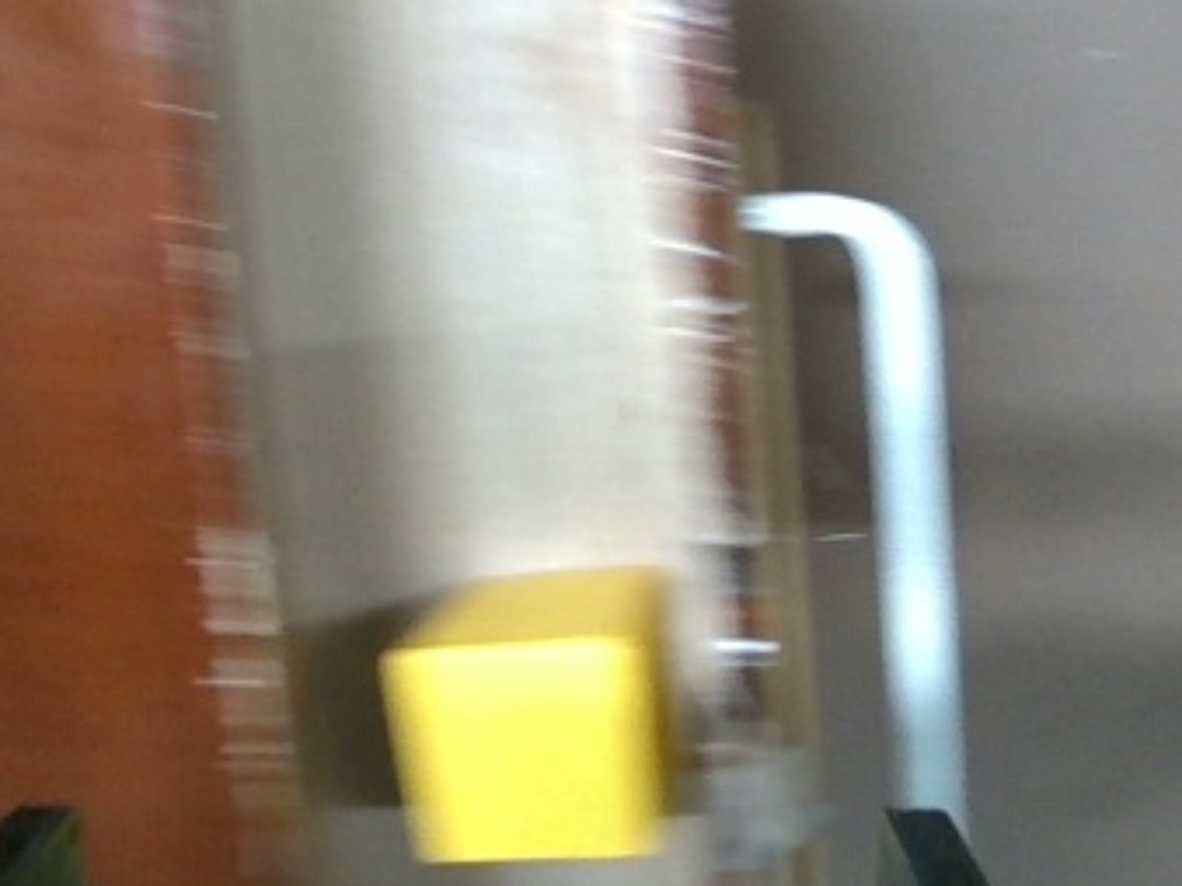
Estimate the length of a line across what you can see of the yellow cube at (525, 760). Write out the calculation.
Physical size ~ 5.9 cm
Endpoints: (521, 578), (528, 861)
Apparent size = sqrt((528 - 521)**2 + (861 - 578)**2) = 283 px
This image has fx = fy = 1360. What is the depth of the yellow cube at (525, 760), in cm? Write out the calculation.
Depth = focal length * physical size / apparent size = 1360 * 5.9 / 283 = 28.4 cm
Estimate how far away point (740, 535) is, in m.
0.259
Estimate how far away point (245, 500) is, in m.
0.256
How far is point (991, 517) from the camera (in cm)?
42.0
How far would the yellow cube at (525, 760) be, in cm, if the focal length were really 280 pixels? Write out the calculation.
Depth = focal length * physical size / apparent size = 280 * 5.9 / 283 = 5.8 cm
